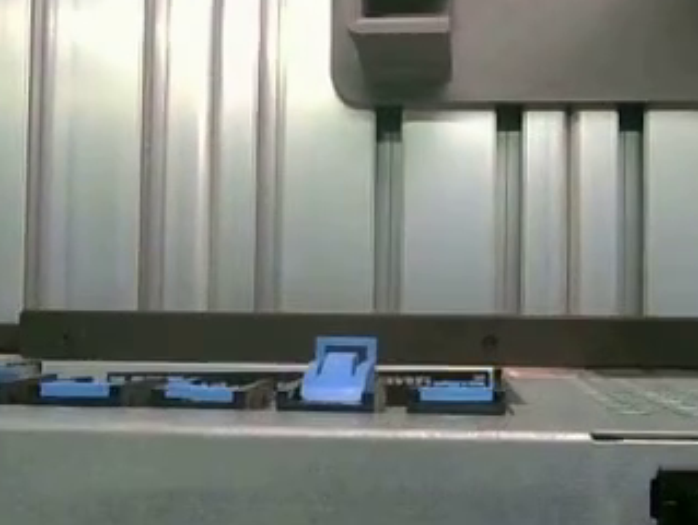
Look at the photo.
Check whether the distance from the camera to point column 443, row 259 is below 100 mm.
A. No
B. Yes
-> A.
Which is nearer in depth, point column 123, row 429 or point column 445, row 263?
A. point column 123, row 429
B. point column 445, row 263
-> A.
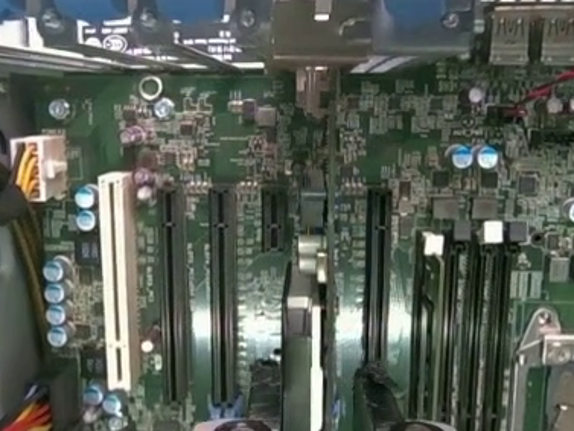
Check whether the distance from the camera to point column 436, row 177 is below 100 mm.
A. No
B. Yes
-> A.
Which is nearer in depth, point column 500, row 104 or point column 363, row 11?
A. point column 363, row 11
B. point column 500, row 104
-> A.
